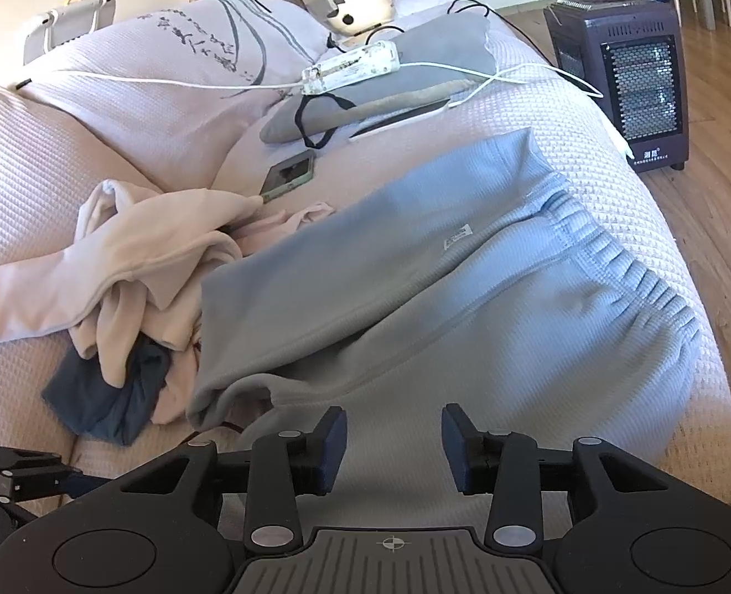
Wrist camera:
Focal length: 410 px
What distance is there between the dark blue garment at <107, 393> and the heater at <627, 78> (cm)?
The distance is about 101.3 centimeters.
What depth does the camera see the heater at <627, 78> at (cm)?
It's 63.8 centimeters away.
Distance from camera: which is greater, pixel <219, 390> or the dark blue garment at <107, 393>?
The dark blue garment at <107, 393> is further.
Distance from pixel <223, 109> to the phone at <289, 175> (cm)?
That's roughly 37.4 centimeters.
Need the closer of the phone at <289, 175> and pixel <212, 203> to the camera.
Pixel <212, 203>.
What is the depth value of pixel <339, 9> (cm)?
Its depth is about 129.8 centimeters.
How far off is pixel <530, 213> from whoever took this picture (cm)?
Estimated at 23.9 centimeters.
